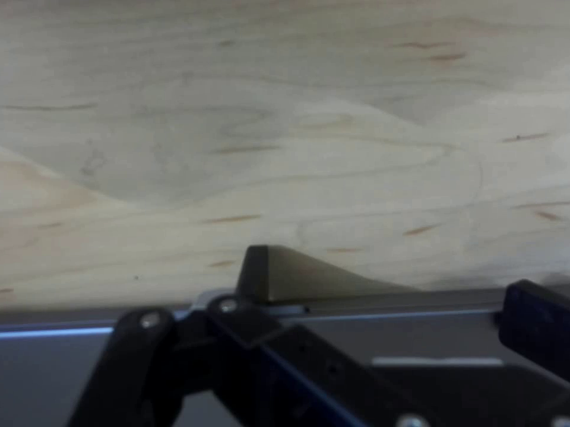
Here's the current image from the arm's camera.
In camera coordinates, the laptop at (30, 374) has a depth of 17.4 cm.
Relative to the camera, the surface at (13, 238) sits at a depth of 16.8 cm.
The laptop at (30, 374) lies at a distance from the surface at (3, 175) of about 7.8 cm.
In the depth comparison of the surface at (214, 343) and the surface at (361, 145), the closer one is the surface at (214, 343).
Between the surface at (3, 175) and the surface at (244, 304), the greater distance from the camera belongs to the surface at (3, 175).
Measured from the camera, the surface at (544, 232) is 14.5 cm away.
In camera coordinates, the surface at (253, 73) has a depth of 13.5 cm.
